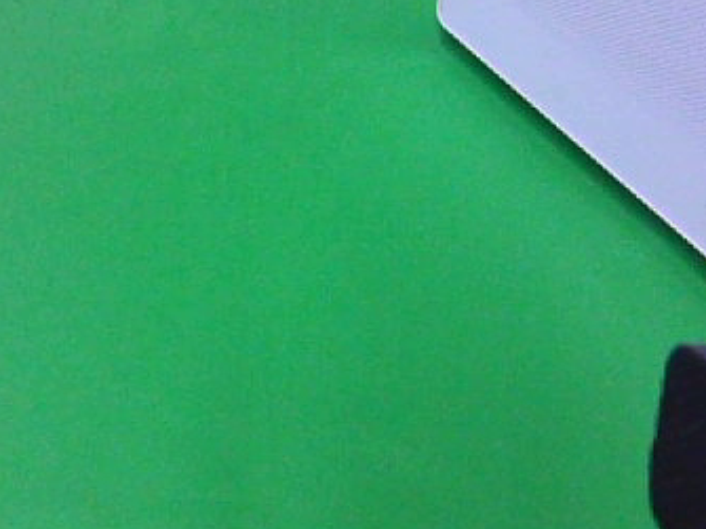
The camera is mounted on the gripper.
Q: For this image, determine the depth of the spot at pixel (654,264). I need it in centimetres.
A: 45.5
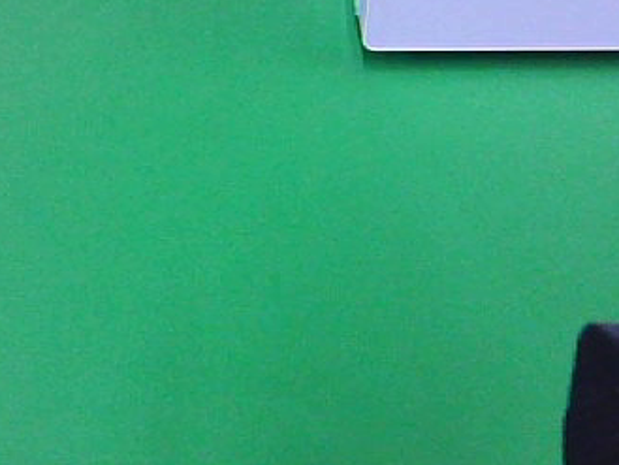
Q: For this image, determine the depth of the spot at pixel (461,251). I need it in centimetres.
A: 45.7
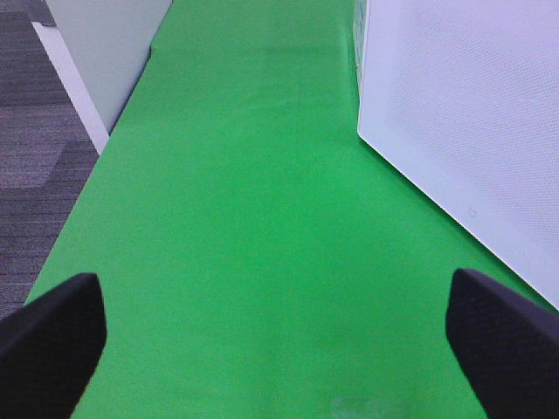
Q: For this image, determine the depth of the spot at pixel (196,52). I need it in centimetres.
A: 72.1
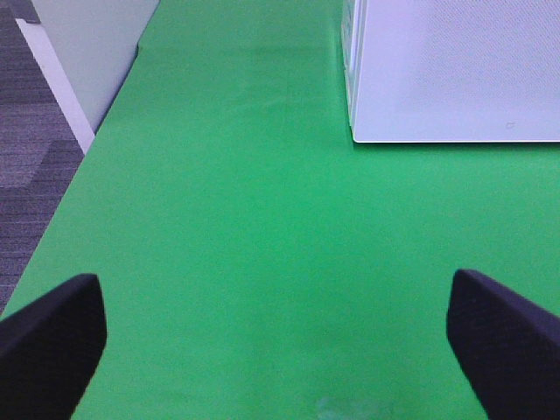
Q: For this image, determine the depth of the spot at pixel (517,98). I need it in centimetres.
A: 46.5
